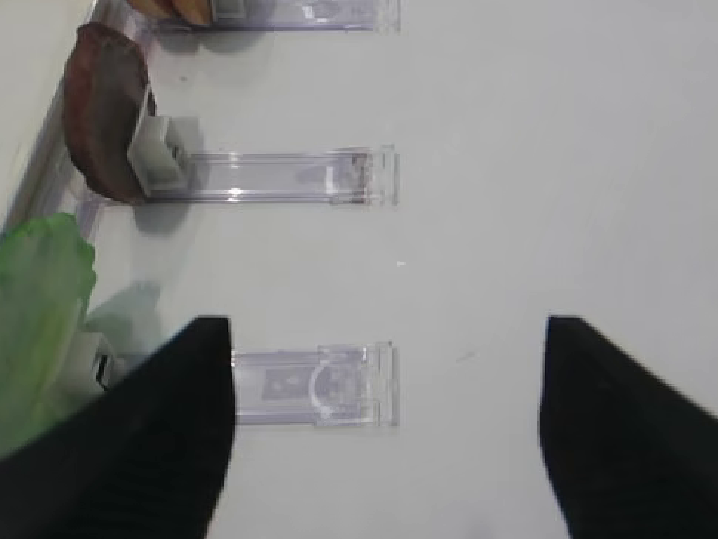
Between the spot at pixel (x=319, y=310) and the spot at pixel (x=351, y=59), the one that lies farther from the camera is the spot at pixel (x=351, y=59).
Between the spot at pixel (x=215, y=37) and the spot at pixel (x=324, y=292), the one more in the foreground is the spot at pixel (x=324, y=292).
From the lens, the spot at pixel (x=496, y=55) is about forty-six centimetres away.
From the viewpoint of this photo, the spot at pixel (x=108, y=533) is seven centimetres away.
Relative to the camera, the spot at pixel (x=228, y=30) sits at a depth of forty-nine centimetres.
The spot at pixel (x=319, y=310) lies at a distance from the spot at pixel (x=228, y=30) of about twenty-three centimetres.
